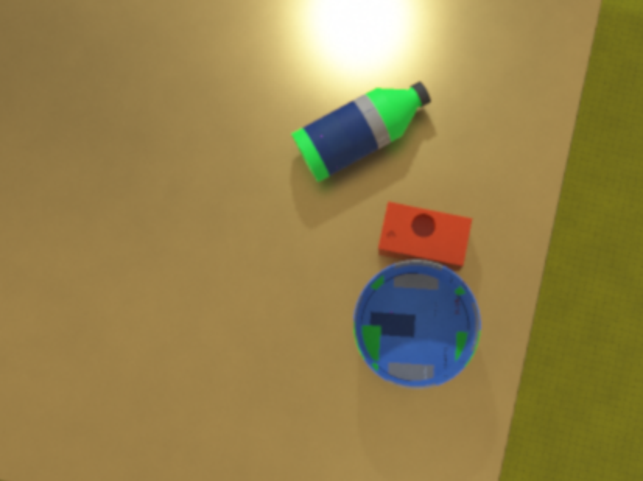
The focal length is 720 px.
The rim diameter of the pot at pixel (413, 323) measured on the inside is 13.8 cm.
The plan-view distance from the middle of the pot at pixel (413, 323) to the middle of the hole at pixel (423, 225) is 11.4 cm.
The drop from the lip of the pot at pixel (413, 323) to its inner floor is 6.3 cm.
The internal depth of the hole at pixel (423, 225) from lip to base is 2.1 cm.
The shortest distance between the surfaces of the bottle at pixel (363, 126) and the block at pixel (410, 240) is 6.6 cm.
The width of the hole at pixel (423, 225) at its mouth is 2.9 cm.
